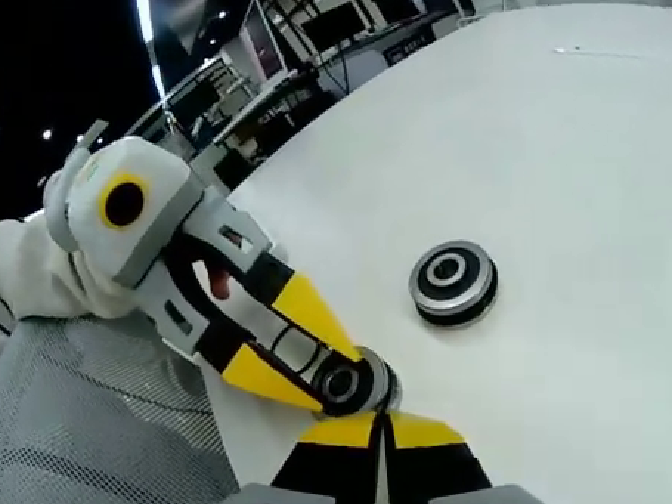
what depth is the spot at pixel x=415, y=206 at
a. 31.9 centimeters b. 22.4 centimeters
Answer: b
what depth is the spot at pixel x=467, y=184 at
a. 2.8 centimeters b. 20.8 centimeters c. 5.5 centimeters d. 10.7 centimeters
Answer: b
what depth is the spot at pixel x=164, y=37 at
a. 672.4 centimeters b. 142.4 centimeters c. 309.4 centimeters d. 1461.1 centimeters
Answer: c
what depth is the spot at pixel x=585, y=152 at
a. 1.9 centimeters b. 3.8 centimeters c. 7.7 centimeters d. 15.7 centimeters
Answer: d
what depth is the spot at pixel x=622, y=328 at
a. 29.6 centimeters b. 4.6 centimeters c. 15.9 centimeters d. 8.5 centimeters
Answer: d
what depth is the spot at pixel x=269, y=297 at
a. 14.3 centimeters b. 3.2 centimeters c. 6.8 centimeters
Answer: a
